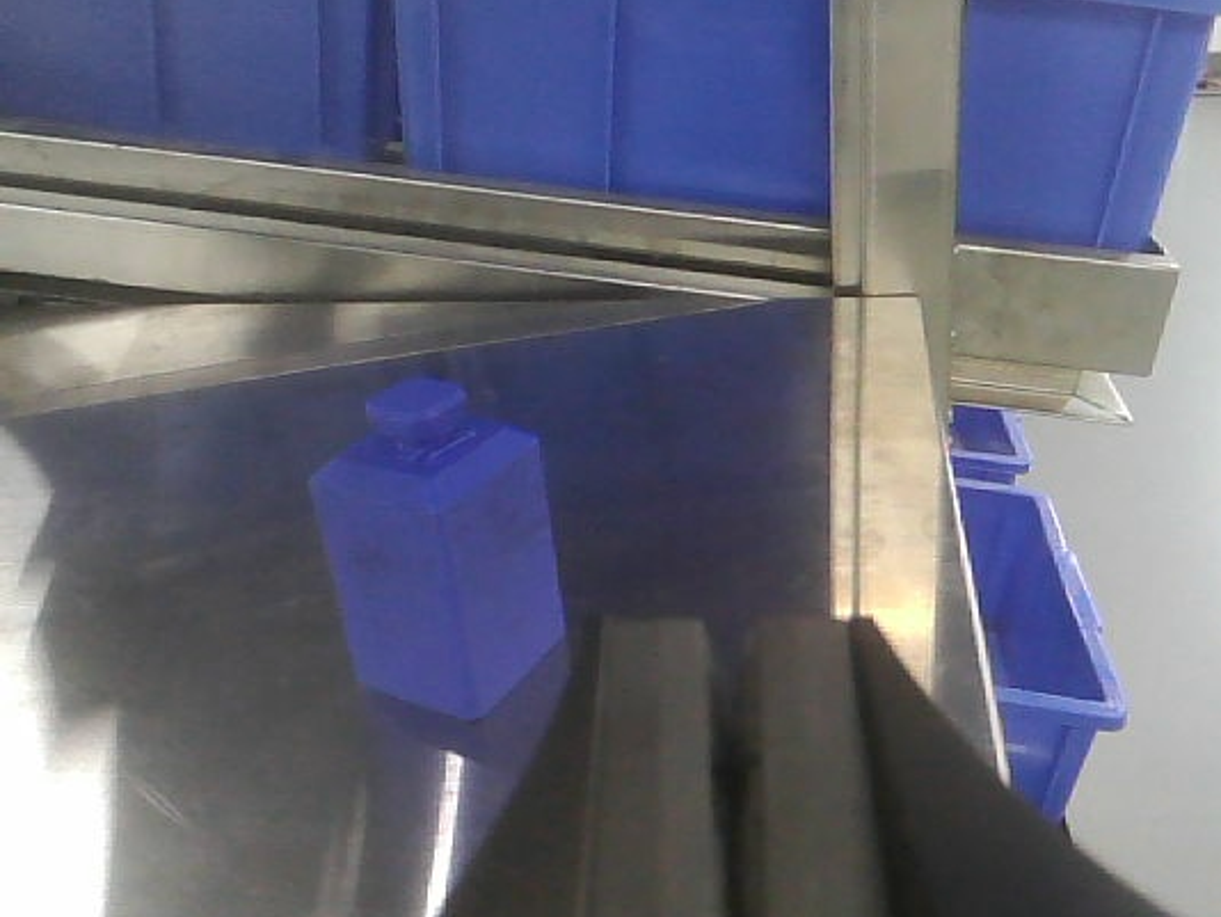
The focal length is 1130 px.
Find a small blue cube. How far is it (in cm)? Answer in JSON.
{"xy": [435, 506], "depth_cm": 28.9}
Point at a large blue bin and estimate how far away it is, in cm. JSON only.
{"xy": [1039, 671], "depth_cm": 114.8}
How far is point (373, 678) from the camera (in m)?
0.318
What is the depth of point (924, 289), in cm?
59.8
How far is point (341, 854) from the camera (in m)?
0.268
